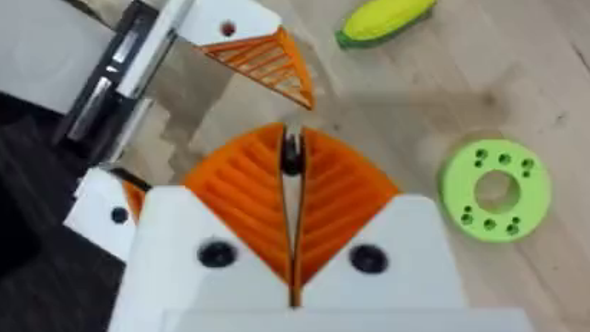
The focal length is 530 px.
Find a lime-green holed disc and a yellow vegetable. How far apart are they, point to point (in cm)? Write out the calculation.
Lime-green holed disc: at (503, 224), depth ≈ 44.8 cm
Yellow vegetable: at (394, 10), depth ≈ 44.1 cm
Offset in the image plane ≈ 20.5 cm
Depth offset = 44.8 − 44.1 = 0.7 cm
Straight-line distance = √(offset in the image plane² + depth offset²) = √(20.5² + 0.7²) = 20.5 cm
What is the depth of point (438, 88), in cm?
46.9
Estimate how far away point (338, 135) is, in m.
0.482
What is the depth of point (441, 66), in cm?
46.7
